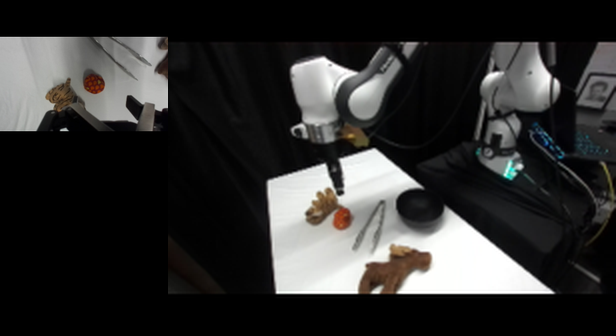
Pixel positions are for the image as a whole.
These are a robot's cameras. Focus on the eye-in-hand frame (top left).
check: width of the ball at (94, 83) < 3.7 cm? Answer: No
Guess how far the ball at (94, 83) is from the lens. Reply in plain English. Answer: Close to 27.2 cm.
